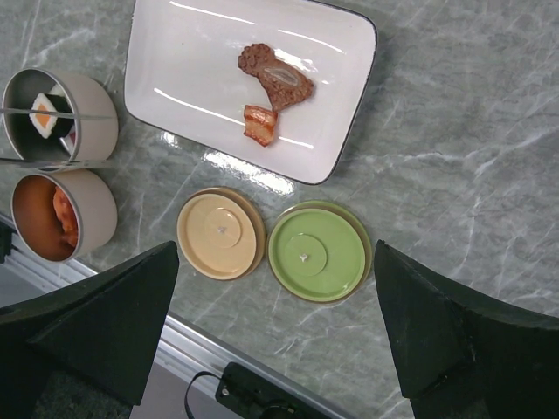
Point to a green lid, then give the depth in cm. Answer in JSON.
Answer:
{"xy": [319, 251], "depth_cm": 36.6}

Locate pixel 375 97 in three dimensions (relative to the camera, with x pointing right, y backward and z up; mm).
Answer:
(84, -322, 104)

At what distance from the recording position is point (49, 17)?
0.422 meters

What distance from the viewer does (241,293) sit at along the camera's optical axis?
0.426 metres

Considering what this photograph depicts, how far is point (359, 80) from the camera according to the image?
0.981 feet

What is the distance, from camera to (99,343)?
0.088 metres

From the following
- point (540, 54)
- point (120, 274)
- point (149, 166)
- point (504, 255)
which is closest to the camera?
point (120, 274)

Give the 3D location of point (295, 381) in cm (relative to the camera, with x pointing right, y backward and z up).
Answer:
(1.2, -43.2, -21.9)

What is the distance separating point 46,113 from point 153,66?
0.444 feet

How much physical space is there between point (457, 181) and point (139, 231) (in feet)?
1.264

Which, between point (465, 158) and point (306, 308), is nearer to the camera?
point (465, 158)

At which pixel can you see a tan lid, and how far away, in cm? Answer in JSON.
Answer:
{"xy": [221, 233], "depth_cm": 40.0}

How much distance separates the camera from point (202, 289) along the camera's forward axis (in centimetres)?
44.5

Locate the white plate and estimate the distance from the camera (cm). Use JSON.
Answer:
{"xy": [192, 61], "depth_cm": 36.2}

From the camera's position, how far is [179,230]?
1.358 ft

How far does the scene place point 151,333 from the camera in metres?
0.122

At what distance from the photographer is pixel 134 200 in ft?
1.465

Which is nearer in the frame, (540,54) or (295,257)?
(540,54)

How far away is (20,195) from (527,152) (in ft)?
1.852

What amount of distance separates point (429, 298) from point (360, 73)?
0.254 meters
